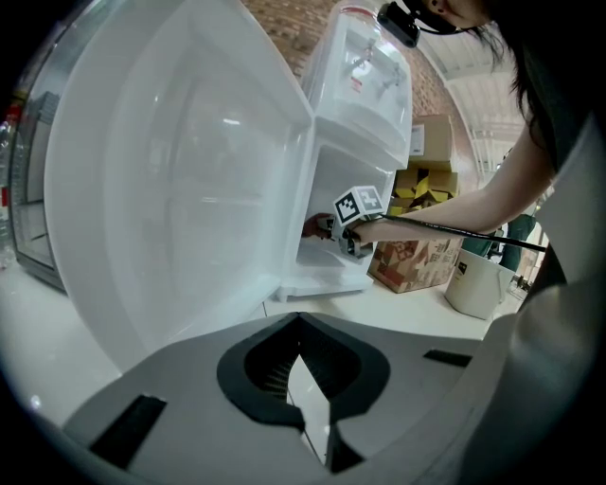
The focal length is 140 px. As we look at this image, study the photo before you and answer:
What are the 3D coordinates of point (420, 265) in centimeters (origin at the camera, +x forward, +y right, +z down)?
(45.3, 45.5, 9.3)

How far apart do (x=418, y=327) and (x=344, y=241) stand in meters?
0.336

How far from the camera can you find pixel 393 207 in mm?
507

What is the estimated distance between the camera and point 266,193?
225 mm

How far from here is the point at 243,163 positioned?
6.46 inches

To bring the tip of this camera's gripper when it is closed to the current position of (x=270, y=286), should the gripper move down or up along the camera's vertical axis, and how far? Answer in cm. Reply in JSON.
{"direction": "down", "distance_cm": 3.2}

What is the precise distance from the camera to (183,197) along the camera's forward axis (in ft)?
0.355

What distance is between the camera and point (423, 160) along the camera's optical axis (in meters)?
0.437

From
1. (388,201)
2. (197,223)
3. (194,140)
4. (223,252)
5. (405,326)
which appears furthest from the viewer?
(388,201)

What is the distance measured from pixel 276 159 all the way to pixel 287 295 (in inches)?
10.66

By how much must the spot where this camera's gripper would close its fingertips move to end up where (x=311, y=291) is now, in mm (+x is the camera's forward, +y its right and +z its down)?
(219, 15, 65)

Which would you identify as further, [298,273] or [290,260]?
[298,273]

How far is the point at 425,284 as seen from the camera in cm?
51.5

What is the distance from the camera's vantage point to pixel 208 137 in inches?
4.31

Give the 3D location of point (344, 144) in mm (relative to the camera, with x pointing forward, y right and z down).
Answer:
(281, 95, -220)

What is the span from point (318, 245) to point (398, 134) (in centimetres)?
41.3

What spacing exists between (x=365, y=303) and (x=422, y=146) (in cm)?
66.2

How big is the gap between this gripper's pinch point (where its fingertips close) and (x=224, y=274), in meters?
0.136

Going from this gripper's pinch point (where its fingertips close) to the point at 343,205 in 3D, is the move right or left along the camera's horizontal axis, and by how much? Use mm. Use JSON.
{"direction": "right", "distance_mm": 82}

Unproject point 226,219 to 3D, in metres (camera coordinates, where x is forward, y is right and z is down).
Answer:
(0.167, -0.095, -0.028)

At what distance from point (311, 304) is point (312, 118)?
386 millimetres

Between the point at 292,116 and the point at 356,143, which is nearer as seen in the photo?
the point at 292,116

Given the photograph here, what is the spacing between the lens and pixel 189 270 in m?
0.130

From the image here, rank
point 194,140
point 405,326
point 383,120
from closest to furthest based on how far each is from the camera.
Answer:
point 194,140 → point 383,120 → point 405,326

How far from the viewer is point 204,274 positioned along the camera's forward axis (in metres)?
0.149

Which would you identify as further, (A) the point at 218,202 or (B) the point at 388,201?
(B) the point at 388,201

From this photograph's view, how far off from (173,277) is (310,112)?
29.6cm
